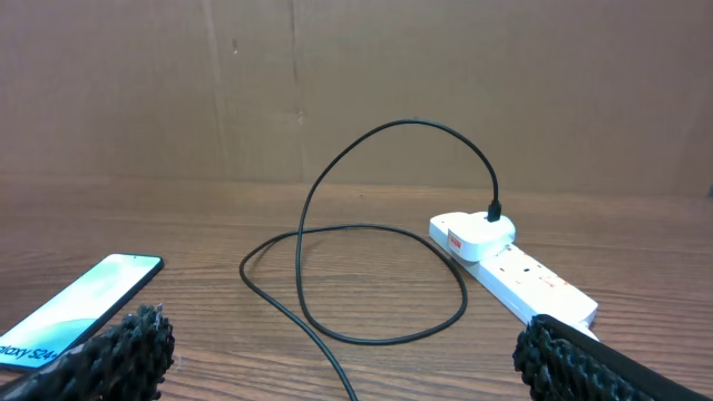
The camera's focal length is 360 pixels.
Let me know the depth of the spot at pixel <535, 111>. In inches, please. ~21.9 in
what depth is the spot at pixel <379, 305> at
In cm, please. ~36.3 cm
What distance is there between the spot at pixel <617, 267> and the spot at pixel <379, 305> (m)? ~0.284 m
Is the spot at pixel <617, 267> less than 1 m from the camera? Yes
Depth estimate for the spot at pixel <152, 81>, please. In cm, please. ~61.3 cm
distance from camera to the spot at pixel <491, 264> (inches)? ~15.0 in
